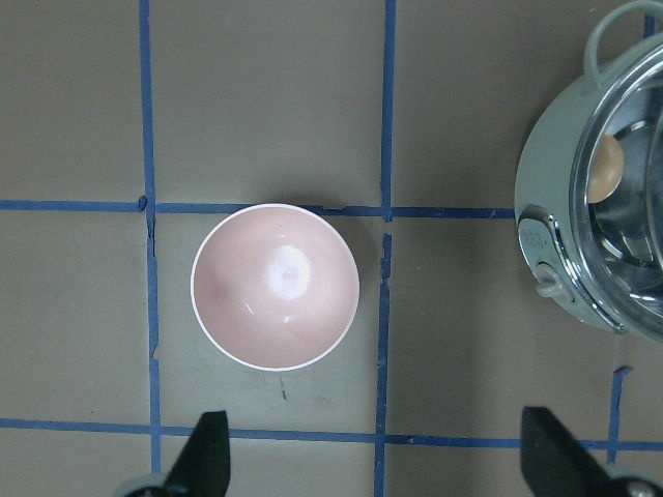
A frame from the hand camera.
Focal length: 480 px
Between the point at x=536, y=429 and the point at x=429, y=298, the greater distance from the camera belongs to the point at x=429, y=298.
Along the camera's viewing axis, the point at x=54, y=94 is nineteen inches out.
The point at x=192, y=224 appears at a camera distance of nineteen inches.
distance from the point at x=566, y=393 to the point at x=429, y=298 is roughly seven inches
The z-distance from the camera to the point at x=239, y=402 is twenty inches.
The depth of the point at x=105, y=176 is nineteen inches.
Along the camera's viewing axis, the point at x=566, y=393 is nineteen inches out.
